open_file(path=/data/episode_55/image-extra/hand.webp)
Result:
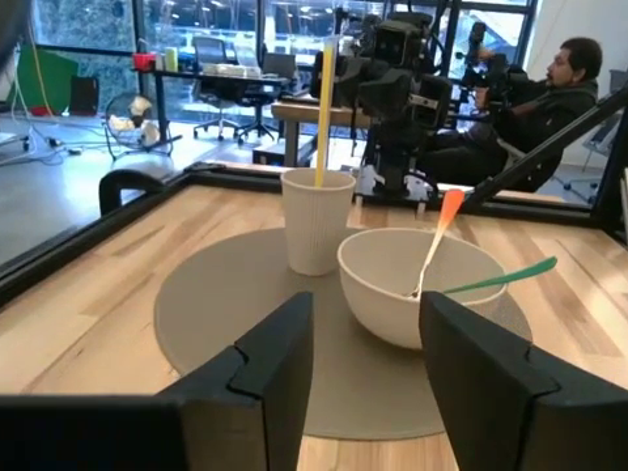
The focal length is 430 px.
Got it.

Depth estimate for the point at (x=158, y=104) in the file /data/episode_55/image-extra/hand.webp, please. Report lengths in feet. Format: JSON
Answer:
{"result_ft": 14.8}
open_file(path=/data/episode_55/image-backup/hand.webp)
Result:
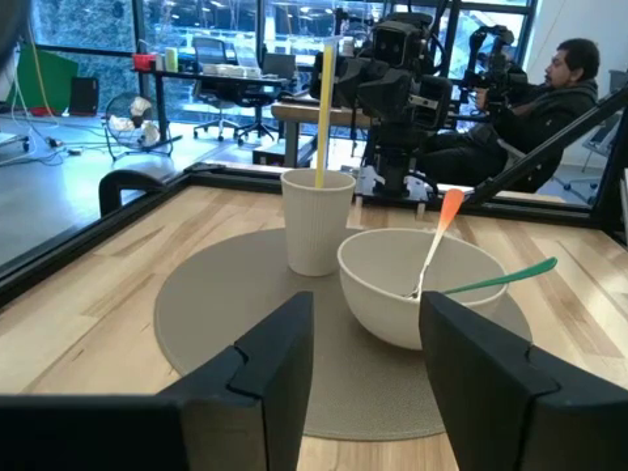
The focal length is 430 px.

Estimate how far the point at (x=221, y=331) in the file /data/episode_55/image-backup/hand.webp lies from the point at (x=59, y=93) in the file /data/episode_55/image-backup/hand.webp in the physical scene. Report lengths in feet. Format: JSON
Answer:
{"result_ft": 16.5}
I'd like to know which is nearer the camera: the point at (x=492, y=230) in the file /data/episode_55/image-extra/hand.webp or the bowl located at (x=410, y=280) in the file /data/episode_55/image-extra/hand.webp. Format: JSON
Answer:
{"result": "bowl located at (x=410, y=280) in the file /data/episode_55/image-extra/hand.webp"}
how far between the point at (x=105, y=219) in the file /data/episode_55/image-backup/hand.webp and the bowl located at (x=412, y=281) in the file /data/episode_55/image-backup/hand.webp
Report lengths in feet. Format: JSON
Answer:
{"result_ft": 1.4}
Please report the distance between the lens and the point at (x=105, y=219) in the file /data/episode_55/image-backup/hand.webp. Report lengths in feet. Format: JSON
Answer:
{"result_ft": 1.9}
